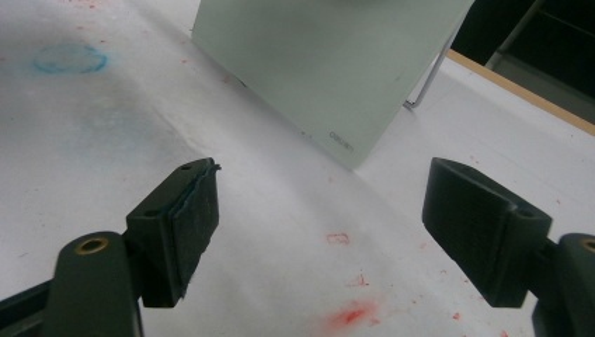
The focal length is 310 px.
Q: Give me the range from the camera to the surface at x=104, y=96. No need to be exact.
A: 9 inches
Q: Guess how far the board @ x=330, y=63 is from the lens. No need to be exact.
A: 9 inches
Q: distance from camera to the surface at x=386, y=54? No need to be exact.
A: 8 inches
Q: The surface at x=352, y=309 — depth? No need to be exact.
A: 6 inches
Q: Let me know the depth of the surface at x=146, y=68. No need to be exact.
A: 10 inches
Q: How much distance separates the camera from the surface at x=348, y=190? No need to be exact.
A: 8 inches
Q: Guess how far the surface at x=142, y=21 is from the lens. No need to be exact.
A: 12 inches
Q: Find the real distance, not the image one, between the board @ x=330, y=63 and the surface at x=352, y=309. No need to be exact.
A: 6 inches
